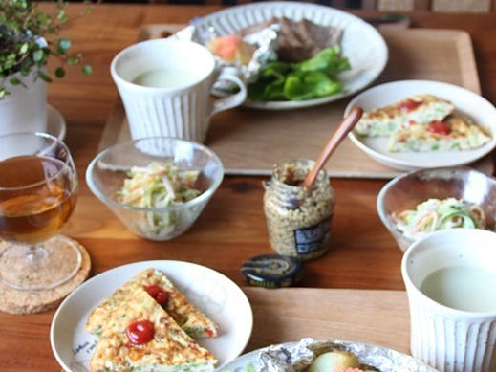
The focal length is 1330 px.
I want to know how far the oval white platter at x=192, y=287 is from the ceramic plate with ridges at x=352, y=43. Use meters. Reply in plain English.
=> approx 0.44 m
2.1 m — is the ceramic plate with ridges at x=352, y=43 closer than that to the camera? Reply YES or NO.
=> YES
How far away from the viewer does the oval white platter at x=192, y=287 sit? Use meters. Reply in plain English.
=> It's about 1.07 m away.
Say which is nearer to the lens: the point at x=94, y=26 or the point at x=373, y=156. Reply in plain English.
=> Closer: the point at x=373, y=156
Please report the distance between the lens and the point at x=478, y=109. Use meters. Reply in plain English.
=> It's about 1.27 m away.
